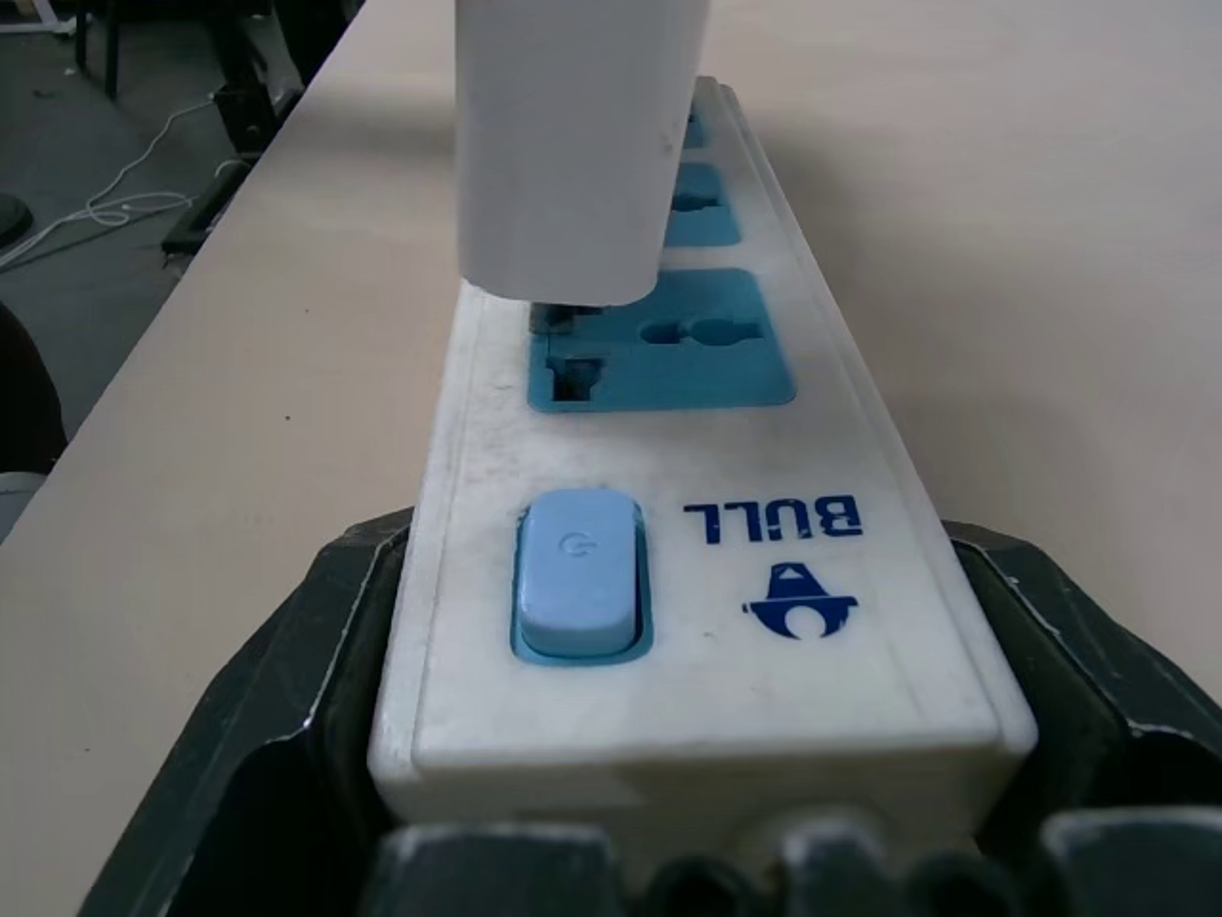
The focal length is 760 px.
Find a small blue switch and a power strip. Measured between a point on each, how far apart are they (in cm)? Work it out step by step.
Small blue switch: pixel (575, 597), depth ≈ 6.6 cm
Power strip: pixel (821, 667), depth ≈ 6.4 cm
Offset across the image ≈ 2.2 cm
Depth offset = 6.6 − 6.4 = 0.2 cm
Straight-line distance = √(offset across the image² + depth offset²) = √(2.2² + 0.2²) = 2.2 cm
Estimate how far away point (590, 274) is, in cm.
8.4
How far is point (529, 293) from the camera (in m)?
0.086
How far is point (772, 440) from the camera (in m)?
0.082
